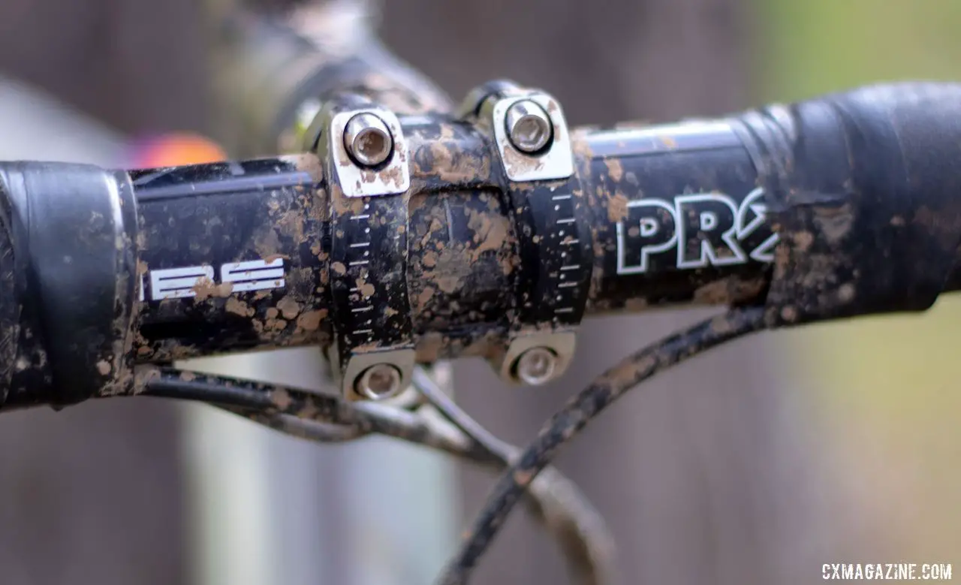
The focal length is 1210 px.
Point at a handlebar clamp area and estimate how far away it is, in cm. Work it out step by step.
Location: (537, 227)
Endpoints: (522, 89), (555, 378)
Apparent size = √((555 - 522)² + (378 - 89)²) = 291 px
True size ≈ 4.9 cm
Depth = focal length × true size / apparent size = 1210 × 4.9 / 291 = 20.4 cm
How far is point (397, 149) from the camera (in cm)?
20.0
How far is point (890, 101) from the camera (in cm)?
21.1
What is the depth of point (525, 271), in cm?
20.4
